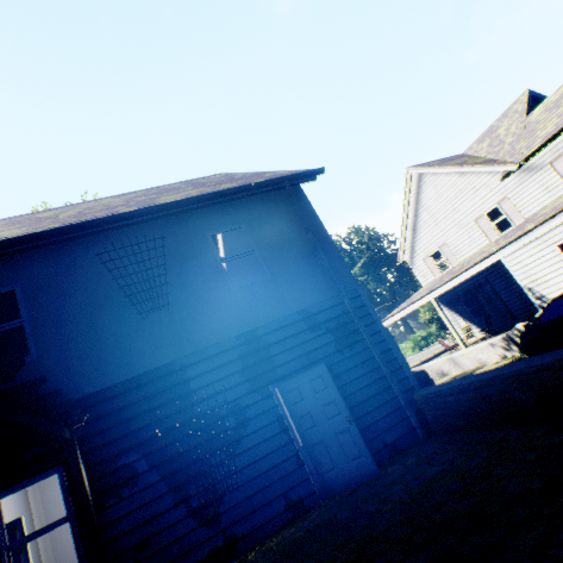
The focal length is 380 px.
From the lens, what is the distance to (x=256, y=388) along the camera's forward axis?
7900 mm

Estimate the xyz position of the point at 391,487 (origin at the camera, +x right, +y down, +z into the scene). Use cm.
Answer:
(174, 330, 653)

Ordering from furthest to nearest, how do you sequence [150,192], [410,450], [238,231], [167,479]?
[238,231], [150,192], [410,450], [167,479]

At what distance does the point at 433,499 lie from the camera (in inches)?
210

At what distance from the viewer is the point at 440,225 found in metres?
25.1

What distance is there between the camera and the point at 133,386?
7.22 meters

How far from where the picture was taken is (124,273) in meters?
8.02

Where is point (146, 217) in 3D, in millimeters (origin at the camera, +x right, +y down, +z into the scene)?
(-3127, -1497, 8539)

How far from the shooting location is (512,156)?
20.5 meters

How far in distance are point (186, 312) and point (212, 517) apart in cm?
373

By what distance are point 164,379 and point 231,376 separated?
4.32 feet

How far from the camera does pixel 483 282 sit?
23.9 m

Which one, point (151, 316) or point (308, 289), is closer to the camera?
point (151, 316)

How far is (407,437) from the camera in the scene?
8.45m

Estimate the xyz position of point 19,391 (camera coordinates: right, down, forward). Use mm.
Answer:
(-2687, 1114, 3817)

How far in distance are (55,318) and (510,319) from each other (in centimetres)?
2389

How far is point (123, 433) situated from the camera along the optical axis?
22.5 feet

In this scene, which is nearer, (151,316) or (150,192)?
(151,316)

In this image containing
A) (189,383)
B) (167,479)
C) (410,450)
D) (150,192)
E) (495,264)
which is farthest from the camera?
(495,264)

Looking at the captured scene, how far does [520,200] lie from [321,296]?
54.5 feet

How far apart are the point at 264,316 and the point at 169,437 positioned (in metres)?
3.08

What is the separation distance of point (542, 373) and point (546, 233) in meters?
11.3
